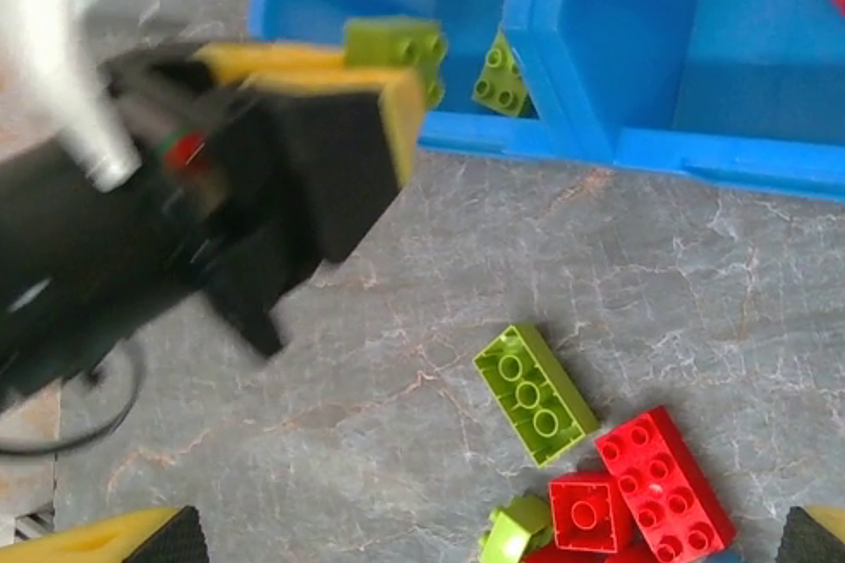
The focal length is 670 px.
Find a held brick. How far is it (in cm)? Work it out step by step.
Position in the image: (395, 45)
Edges: (345, 56), (441, 64)
Size in the image = sqrt((441 - 345)^2 + (64 - 56)^2) = 96 px
True size: about 3.3 cm
Distance from the camera = focal length * true size / size in the image = 670 * 3.3 / 96 = 23.0 cm
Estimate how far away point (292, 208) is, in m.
0.192
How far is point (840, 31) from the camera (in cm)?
26.6
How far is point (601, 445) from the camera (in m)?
0.303
